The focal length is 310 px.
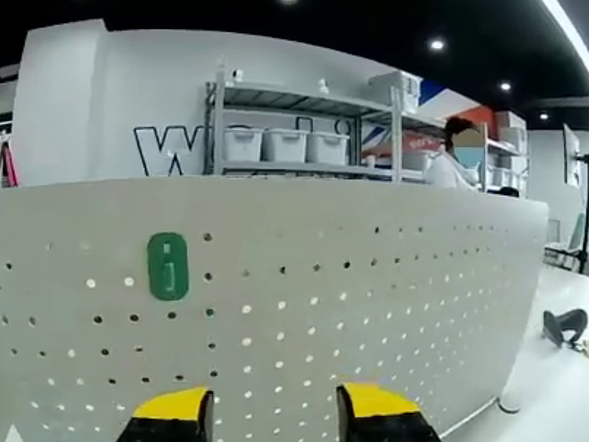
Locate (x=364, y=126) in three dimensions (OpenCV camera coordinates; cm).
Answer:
(73.3, -98.6, 305.0)

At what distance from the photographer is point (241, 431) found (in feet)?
0.712

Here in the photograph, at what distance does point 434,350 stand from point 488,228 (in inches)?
5.96

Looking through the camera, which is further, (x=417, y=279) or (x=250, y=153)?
(x=250, y=153)

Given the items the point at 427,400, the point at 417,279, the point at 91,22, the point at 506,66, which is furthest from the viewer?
the point at 506,66

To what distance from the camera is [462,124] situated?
1511mm

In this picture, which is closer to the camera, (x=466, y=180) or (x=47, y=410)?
(x=47, y=410)

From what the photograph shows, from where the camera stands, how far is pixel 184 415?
7.6 centimetres

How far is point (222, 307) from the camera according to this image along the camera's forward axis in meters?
0.198

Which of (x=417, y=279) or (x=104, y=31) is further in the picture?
(x=104, y=31)

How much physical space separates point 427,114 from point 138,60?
3.208 m

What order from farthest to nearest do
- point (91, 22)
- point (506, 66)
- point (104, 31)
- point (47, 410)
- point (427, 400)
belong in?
point (506, 66) → point (104, 31) → point (91, 22) → point (427, 400) → point (47, 410)

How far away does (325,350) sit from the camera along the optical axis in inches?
9.29

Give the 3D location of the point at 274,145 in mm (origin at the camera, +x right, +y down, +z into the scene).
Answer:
(-138, -535, 2129)

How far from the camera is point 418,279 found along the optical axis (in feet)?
0.873

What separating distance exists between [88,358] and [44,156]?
239.3 cm

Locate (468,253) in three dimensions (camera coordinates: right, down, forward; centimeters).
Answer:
(18.8, 3.1, 29.4)

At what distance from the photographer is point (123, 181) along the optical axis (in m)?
0.164

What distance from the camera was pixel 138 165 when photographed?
226.6cm

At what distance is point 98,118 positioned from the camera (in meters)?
2.069

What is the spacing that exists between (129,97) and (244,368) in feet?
8.640

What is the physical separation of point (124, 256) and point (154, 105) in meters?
2.548

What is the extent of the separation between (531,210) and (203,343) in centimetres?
45.4
